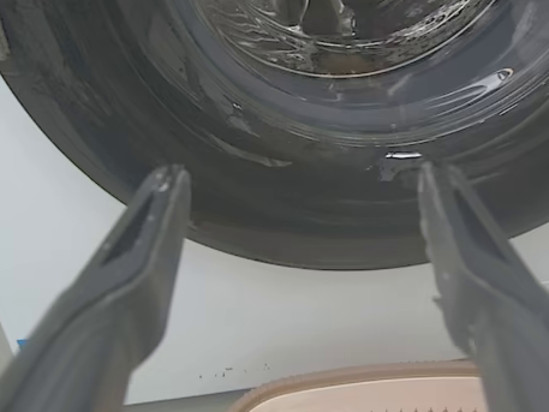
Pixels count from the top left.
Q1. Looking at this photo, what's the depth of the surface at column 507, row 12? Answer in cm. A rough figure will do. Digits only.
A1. 42

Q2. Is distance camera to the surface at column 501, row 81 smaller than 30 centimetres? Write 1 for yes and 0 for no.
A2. 0

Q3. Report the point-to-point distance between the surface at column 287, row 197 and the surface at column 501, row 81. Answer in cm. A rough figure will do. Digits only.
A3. 18

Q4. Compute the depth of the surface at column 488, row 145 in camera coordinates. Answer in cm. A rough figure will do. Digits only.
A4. 43

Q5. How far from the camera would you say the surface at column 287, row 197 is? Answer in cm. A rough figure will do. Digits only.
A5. 44

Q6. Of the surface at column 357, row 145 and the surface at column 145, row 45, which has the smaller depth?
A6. surface at column 145, row 45

